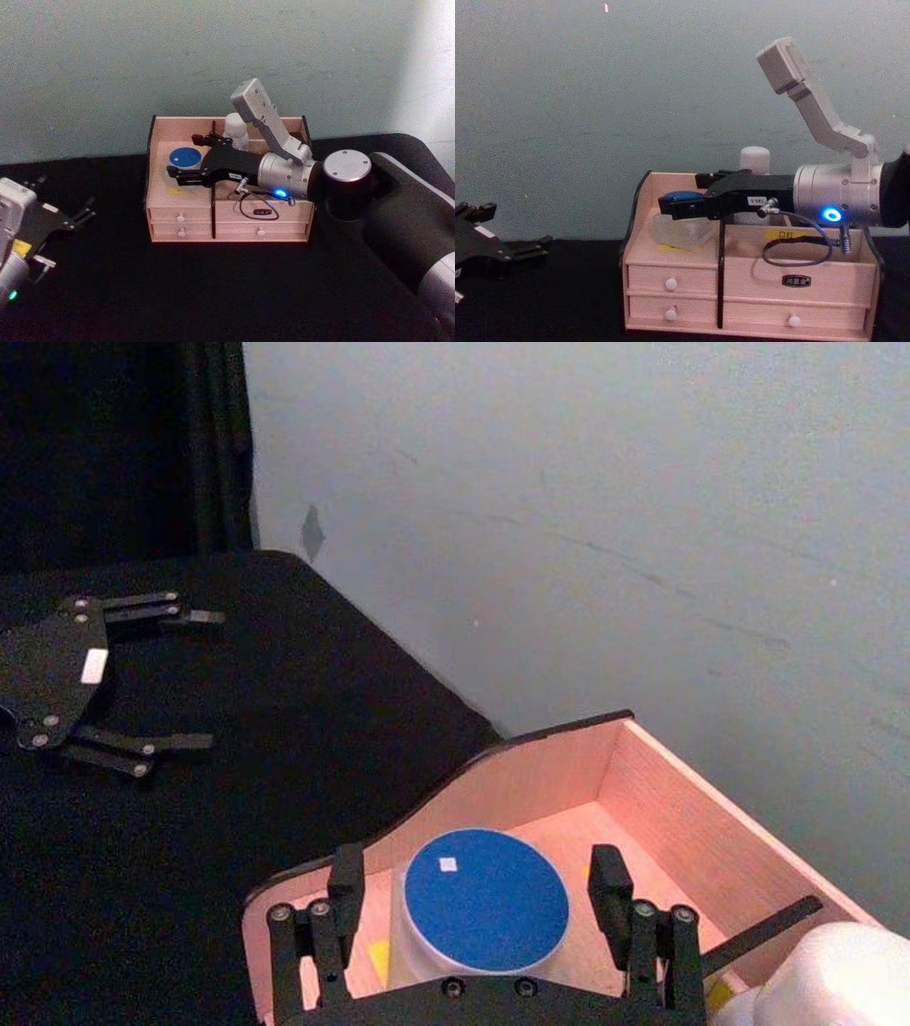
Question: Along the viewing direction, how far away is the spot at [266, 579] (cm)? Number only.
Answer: 69.9

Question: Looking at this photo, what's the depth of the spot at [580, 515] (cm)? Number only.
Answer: 35.9

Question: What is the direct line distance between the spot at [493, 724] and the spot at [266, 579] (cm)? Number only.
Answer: 37.7

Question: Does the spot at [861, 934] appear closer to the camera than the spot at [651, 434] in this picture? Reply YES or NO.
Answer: YES

